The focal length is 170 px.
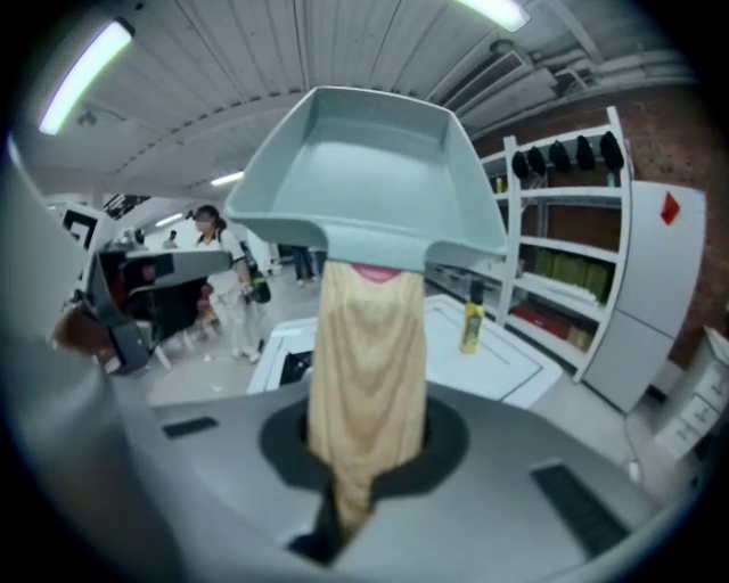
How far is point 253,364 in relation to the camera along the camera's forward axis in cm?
155.6

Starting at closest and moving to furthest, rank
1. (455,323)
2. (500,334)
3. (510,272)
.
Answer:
(500,334) < (455,323) < (510,272)

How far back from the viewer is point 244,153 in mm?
2258

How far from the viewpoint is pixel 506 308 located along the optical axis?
1.51 metres

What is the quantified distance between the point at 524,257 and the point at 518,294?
0.43m

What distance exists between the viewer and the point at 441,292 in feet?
8.83

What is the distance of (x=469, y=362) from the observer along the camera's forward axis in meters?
0.40

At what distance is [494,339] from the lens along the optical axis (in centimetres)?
45.5

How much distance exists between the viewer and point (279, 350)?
526 mm

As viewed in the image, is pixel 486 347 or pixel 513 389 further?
pixel 486 347

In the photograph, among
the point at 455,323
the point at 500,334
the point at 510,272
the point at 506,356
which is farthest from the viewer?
the point at 510,272

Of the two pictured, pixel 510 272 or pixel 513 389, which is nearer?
pixel 513 389

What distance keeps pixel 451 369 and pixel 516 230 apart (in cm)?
160.3

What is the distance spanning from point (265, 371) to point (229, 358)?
1.97 m

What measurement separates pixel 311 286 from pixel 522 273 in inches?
146.14

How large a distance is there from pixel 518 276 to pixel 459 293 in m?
0.82

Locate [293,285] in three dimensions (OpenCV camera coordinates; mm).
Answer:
(-1859, -31, 3937)

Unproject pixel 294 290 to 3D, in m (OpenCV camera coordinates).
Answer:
(-1.655, 0.097, 3.561)

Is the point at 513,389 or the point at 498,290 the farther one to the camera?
the point at 498,290

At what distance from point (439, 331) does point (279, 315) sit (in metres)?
2.62

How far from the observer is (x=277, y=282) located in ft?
14.16

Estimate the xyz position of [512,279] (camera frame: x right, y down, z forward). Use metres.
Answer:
(1.384, -0.068, 1.392)

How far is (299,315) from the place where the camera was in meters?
2.49
